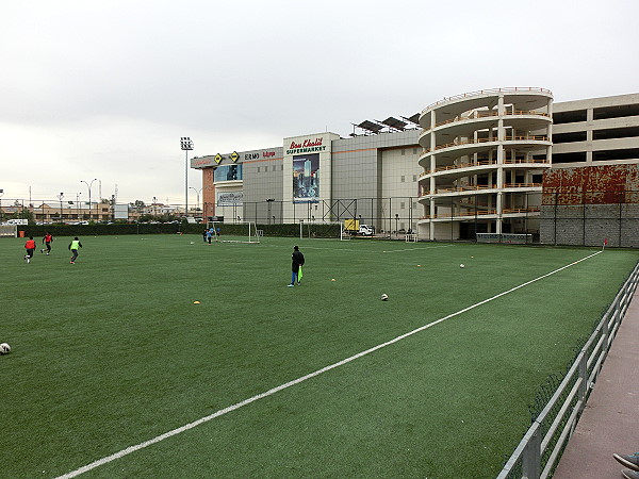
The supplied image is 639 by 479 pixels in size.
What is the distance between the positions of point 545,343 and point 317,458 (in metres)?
6.63

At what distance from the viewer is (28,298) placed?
13.9 metres

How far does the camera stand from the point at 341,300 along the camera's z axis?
13523mm

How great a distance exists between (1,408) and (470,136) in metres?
63.4

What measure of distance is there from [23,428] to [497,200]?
52.3 metres

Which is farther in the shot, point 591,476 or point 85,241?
point 85,241

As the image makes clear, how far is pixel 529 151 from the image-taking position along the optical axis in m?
59.1

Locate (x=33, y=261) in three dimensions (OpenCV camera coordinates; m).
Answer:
(-18.55, 1.42, 26.67)

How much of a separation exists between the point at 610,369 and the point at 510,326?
121 inches

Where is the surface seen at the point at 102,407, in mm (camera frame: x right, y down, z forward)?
(-3068, 2375, 5820)

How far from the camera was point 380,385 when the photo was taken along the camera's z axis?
6605 mm

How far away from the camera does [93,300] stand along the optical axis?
1352cm

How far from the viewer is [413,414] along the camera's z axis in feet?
18.5

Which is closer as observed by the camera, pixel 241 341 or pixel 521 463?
pixel 521 463

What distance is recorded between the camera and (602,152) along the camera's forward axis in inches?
2311

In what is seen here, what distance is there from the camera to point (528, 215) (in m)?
50.0

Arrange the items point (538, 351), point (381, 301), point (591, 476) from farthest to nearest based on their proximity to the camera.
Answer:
1. point (381, 301)
2. point (538, 351)
3. point (591, 476)

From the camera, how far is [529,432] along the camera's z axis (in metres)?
3.31

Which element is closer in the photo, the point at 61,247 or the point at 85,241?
the point at 61,247

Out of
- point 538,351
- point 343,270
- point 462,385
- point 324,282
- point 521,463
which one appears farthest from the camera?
point 343,270

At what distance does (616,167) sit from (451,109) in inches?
840

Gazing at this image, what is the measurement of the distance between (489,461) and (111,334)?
833 cm

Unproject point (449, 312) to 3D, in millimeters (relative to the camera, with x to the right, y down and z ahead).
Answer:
(3758, 2102, 11844)
